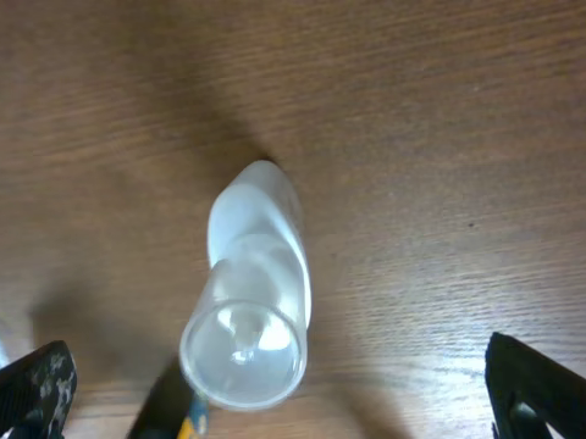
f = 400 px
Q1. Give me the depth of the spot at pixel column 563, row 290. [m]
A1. 0.240m

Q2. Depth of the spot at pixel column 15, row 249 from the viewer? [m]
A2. 0.233m

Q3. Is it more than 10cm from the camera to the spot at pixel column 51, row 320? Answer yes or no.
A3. yes

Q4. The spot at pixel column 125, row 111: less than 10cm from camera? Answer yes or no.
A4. no

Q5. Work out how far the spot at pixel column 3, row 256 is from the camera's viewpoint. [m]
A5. 0.234m

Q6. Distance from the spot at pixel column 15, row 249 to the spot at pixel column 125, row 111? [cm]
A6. 11.3cm

